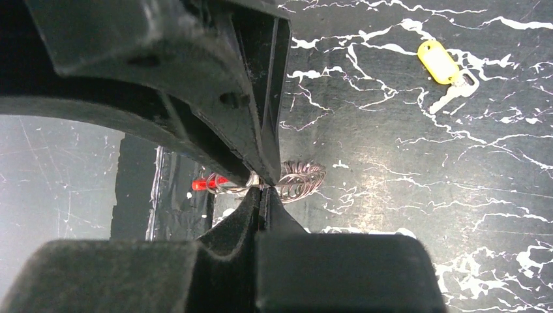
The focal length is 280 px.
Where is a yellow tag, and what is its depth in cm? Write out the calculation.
Location: (436, 60)
Edges: (423, 42), (452, 81)
Apparent size = √((452 − 423)² + (81 − 42)²) = 49 px
Actual size ≈ 4.9 cm
Distance from the camera = focal length × actual size ÷ apparent size = 280 × 4.9 ÷ 49 = 28.0 cm
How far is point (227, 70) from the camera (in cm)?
6.1
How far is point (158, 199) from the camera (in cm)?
33.0
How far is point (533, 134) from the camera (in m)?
0.27
